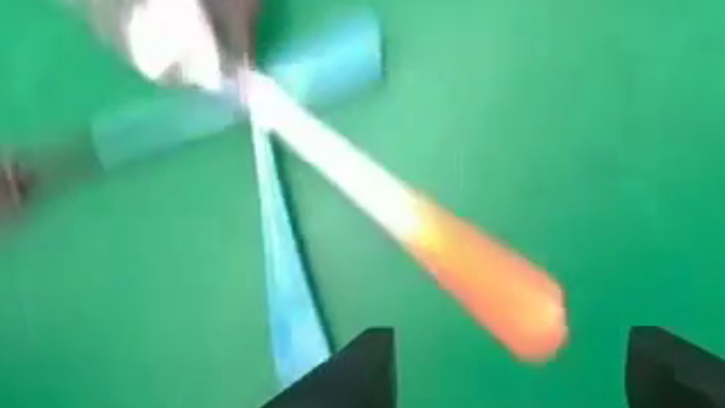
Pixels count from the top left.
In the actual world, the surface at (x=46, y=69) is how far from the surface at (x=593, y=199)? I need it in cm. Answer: About 18.3 cm apart.
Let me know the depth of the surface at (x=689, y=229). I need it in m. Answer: It's roughly 0.217 m from the lens.
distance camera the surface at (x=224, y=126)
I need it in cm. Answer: Maybe 24.3 cm.
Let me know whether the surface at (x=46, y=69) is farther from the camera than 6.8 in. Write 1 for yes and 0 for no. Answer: 1
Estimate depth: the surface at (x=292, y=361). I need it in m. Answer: Looks like 0.225 m.
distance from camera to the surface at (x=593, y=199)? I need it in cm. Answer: It's roughly 22.3 cm from the lens.
